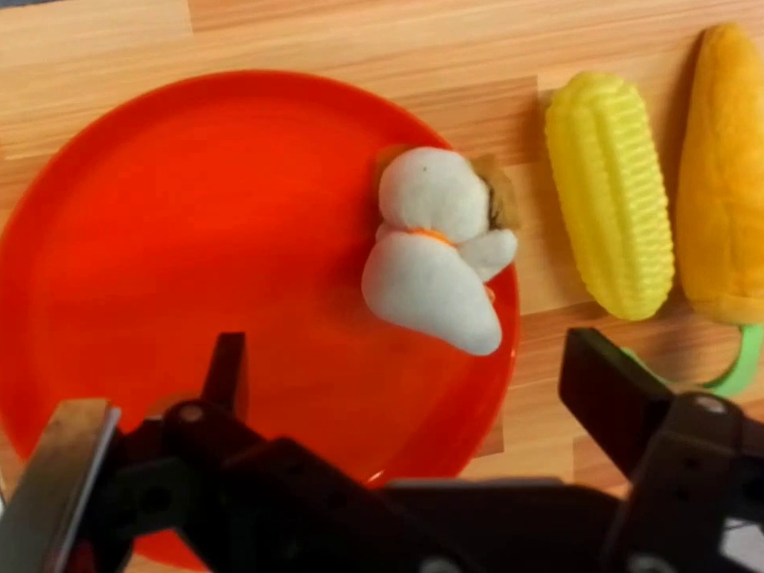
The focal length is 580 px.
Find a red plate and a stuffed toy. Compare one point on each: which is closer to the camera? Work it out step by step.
Red plate: pixel (181, 247), depth ≈ 21.2 cm
Stuffed toy: pixel (421, 274), depth ≈ 19.2 cm
Compare the depths: 19.2 < 21.2
Closer: stuffed toy
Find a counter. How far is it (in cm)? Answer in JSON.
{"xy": [63, 71], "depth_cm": 19.8}
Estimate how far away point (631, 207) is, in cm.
19.1
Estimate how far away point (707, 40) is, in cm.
20.8
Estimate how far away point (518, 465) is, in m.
0.260
